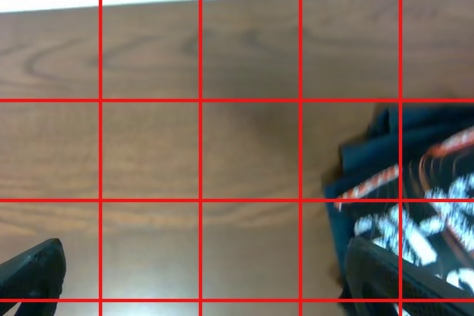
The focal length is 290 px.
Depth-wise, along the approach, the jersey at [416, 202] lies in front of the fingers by 5.8 in.
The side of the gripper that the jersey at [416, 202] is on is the right.
